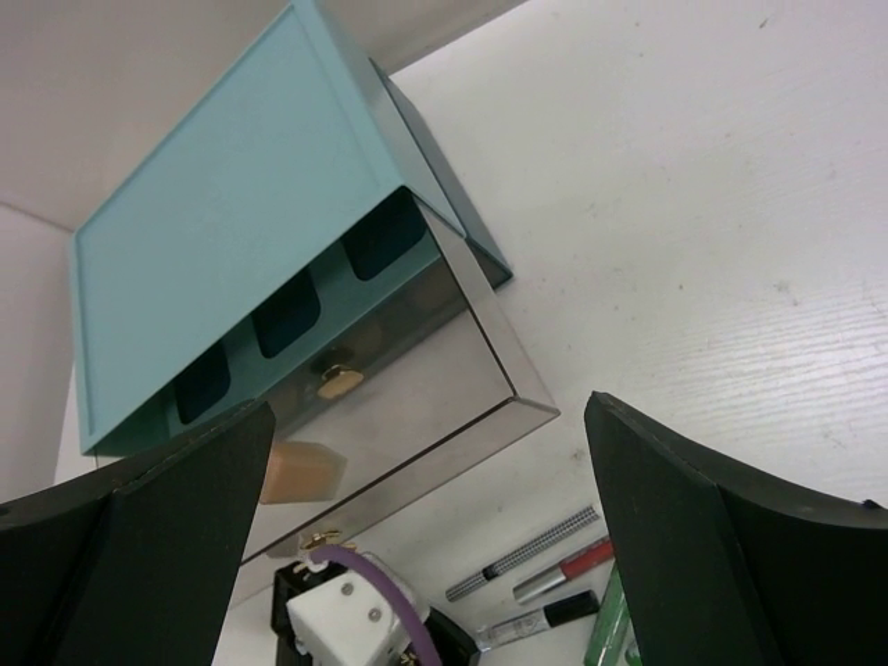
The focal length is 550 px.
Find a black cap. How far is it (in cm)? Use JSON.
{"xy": [580, 604], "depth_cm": 35.1}
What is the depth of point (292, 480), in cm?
33.7
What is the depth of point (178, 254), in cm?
41.8
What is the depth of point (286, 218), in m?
0.360
